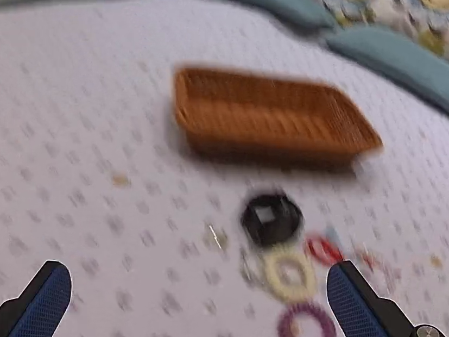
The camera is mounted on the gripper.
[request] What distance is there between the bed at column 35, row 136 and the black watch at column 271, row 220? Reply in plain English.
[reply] Looks like 29.8 cm.
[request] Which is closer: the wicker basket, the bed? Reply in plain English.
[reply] It's the bed.
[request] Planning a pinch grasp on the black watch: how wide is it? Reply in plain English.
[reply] My estimate is 6.0 cm.
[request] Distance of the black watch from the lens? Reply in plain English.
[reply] I'd estimate 30.8 cm.
